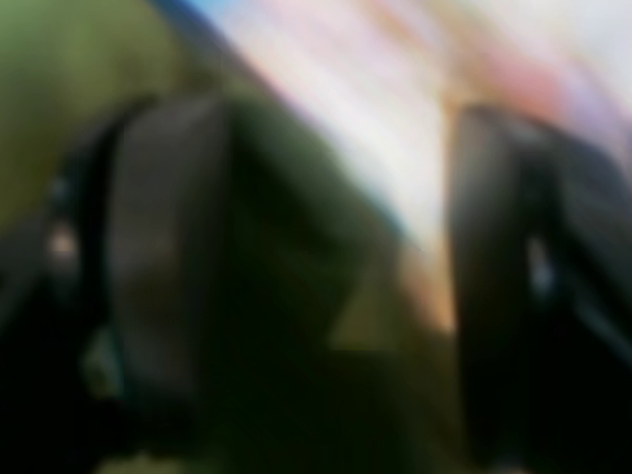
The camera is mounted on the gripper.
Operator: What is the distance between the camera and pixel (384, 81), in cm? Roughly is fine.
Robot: roughly 13 cm
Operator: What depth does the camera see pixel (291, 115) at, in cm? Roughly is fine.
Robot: roughly 13 cm
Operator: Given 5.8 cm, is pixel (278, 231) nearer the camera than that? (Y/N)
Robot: N
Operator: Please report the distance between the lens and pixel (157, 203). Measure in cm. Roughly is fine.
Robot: roughly 9 cm
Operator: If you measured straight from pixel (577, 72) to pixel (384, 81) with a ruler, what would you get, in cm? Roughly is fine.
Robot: roughly 3 cm
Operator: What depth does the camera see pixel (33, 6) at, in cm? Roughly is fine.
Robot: roughly 12 cm
